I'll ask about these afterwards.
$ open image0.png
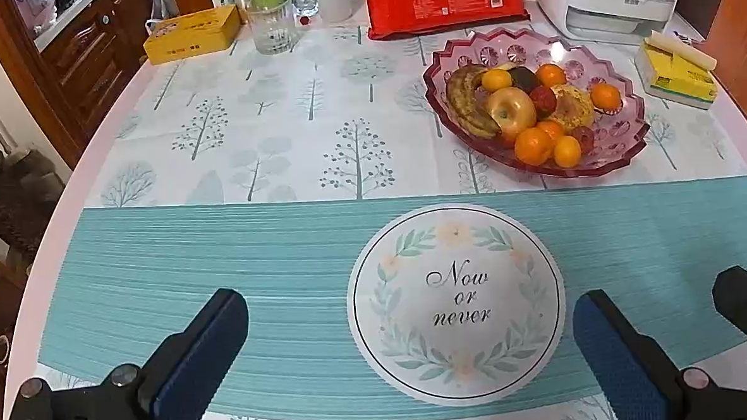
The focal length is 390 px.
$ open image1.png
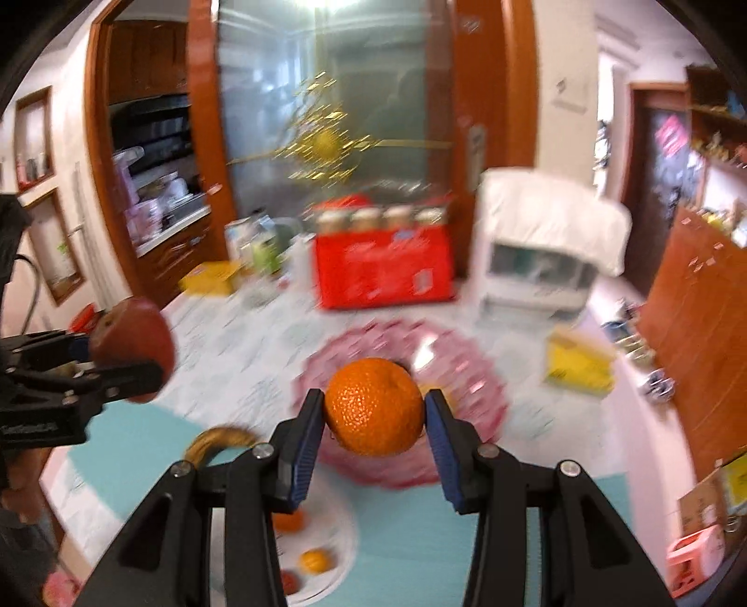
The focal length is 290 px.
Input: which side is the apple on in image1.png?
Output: Left
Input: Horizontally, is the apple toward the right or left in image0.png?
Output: Right
